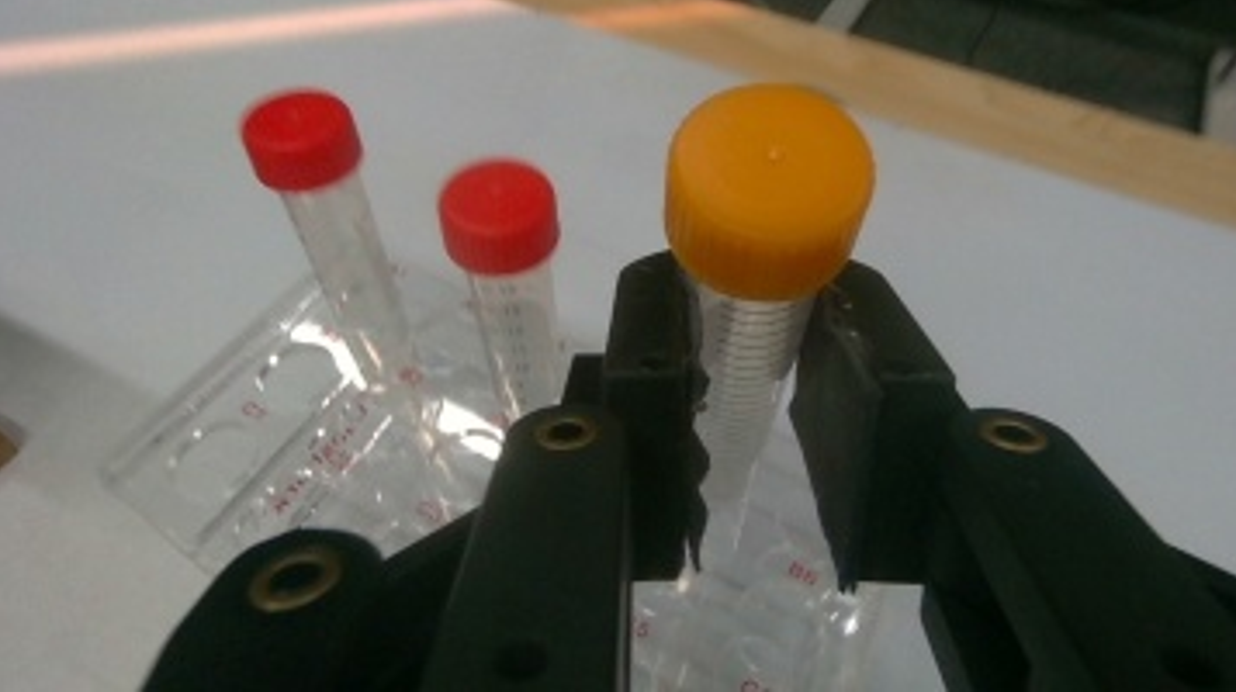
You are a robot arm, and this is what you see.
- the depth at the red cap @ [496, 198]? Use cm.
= 13.3
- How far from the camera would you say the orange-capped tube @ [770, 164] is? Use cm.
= 6.1
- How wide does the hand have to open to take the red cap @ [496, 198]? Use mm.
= 20
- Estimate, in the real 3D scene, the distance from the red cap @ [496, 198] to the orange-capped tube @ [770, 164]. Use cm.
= 8.2
